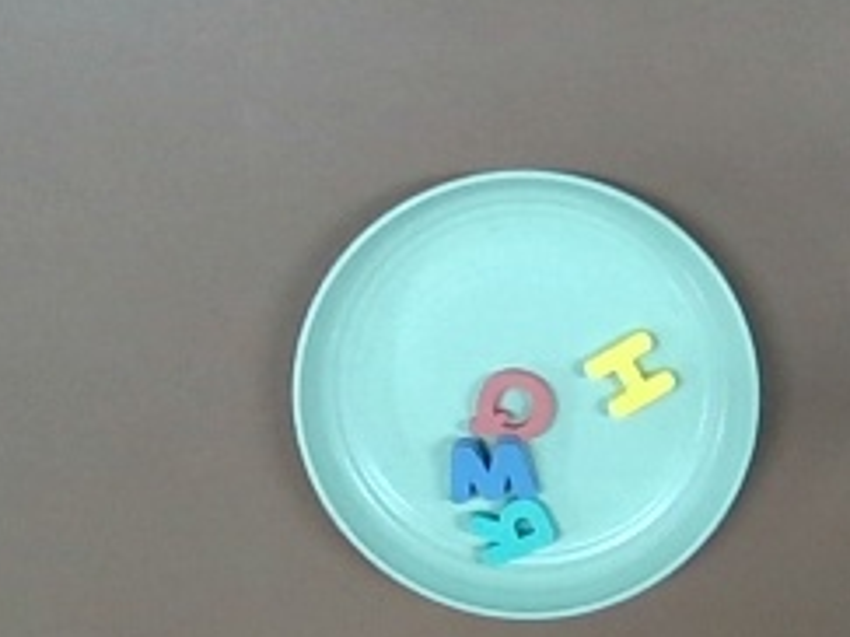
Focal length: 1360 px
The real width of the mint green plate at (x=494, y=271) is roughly 20cm.
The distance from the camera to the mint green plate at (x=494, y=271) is 59cm.
